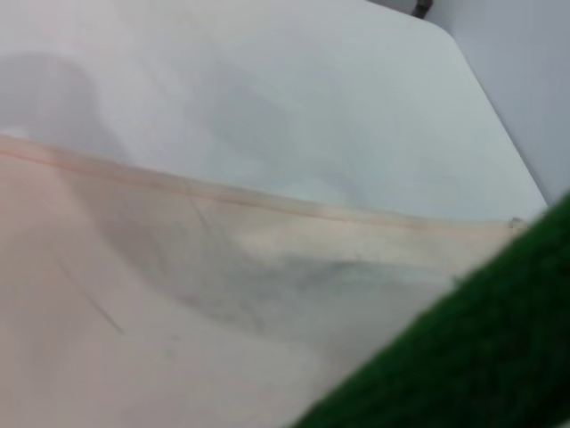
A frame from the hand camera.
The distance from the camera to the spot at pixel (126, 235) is 28 cm.
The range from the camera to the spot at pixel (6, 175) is 27 cm.
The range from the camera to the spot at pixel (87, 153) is 30 cm.
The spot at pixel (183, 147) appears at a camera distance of 34 cm.
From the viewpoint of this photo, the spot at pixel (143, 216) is 29 cm away.
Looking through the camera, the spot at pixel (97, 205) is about 28 cm away.
